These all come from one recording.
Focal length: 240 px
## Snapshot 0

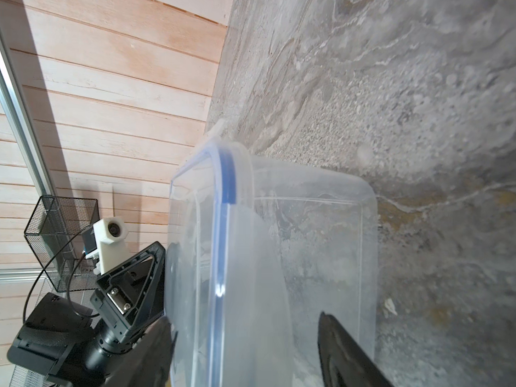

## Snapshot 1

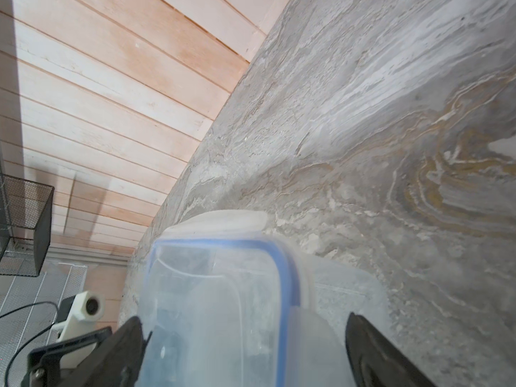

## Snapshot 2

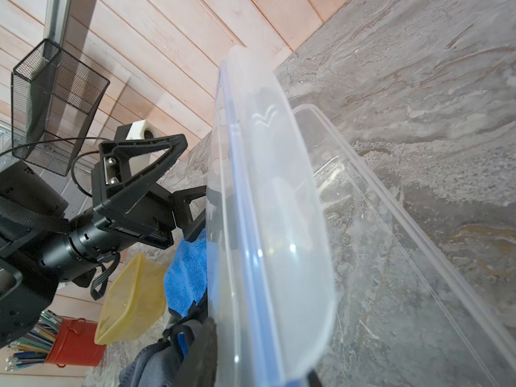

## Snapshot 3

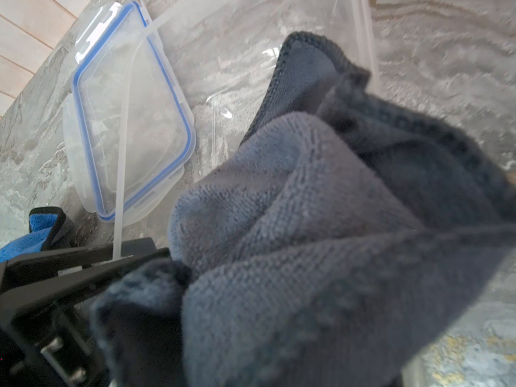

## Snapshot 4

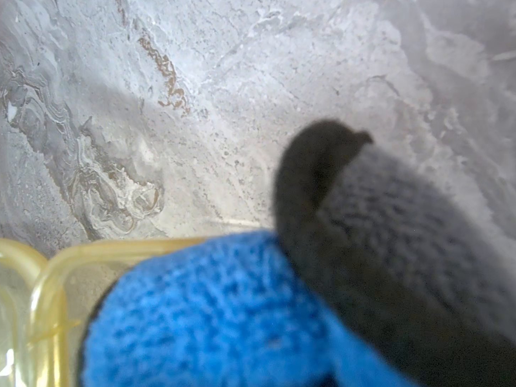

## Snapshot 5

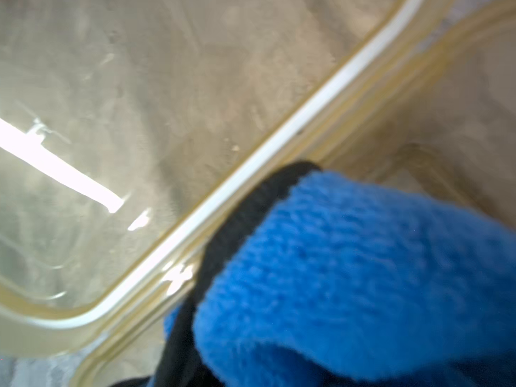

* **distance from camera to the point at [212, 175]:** 131 mm
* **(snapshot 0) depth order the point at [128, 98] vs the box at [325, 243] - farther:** the point at [128, 98]
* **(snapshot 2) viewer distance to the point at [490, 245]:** 159 mm
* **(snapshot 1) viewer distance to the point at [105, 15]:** 362 mm
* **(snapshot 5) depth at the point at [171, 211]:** 135 mm
